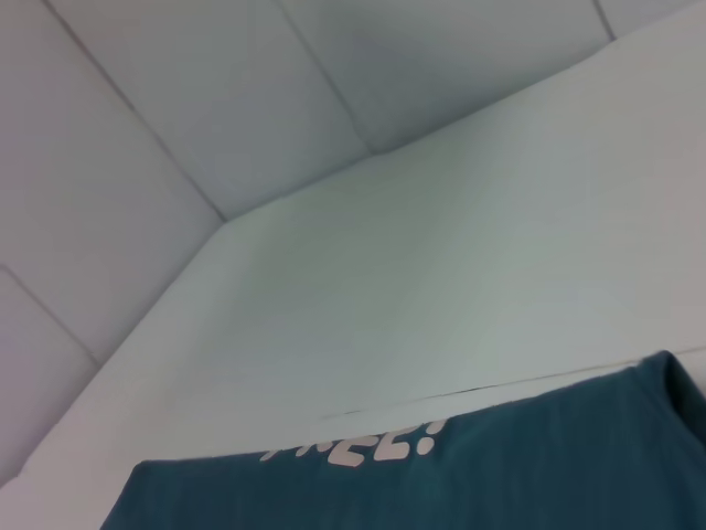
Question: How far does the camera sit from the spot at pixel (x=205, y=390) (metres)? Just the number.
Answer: 0.765

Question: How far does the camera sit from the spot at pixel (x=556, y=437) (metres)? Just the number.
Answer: 0.410

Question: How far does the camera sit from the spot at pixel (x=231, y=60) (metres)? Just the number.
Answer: 1.066

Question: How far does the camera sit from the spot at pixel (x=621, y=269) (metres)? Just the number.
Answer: 0.502

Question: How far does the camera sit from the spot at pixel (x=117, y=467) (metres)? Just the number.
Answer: 0.740

